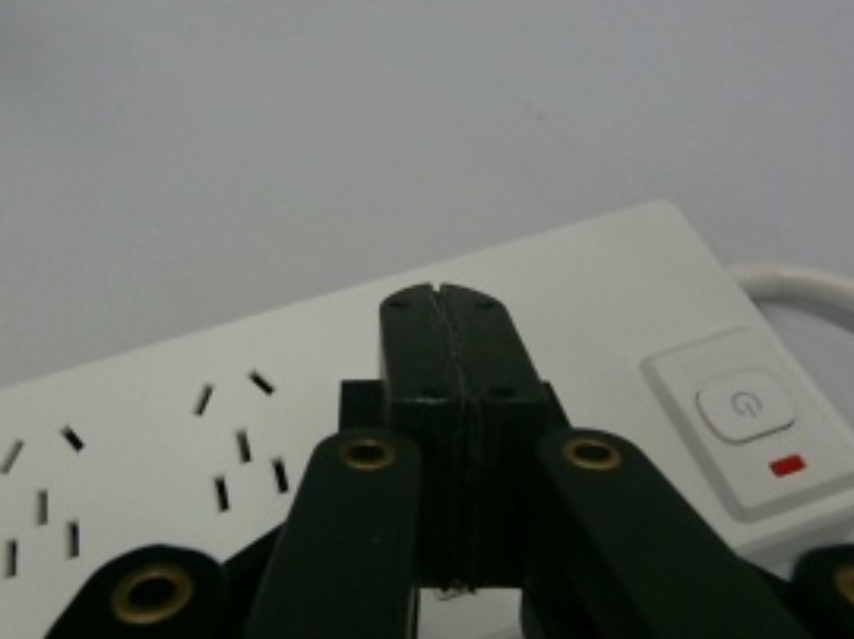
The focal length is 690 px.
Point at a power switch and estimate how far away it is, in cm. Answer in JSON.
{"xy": [738, 406], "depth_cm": 14.0}
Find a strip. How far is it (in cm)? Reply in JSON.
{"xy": [99, 457], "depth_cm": 14.9}
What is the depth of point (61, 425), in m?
0.15
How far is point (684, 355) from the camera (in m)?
0.15
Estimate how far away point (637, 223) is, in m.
0.17
